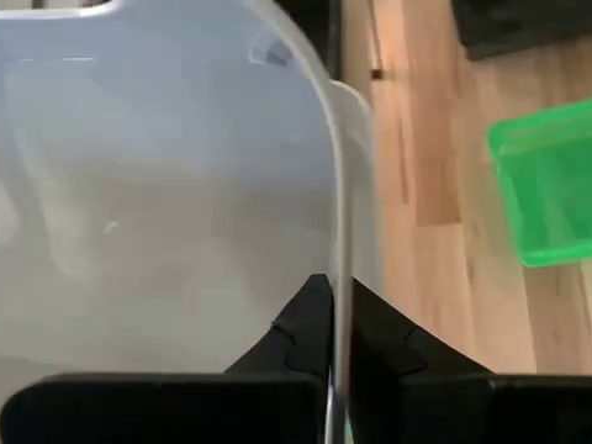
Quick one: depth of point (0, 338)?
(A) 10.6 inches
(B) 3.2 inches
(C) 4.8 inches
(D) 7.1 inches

D

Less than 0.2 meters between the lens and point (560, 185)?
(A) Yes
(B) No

B

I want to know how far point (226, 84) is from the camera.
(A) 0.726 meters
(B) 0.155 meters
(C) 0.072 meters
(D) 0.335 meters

B

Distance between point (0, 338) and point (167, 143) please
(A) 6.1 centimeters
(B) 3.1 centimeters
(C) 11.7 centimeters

C

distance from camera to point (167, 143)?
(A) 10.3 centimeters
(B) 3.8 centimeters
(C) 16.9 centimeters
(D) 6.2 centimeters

C

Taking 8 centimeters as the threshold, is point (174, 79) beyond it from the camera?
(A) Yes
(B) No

A

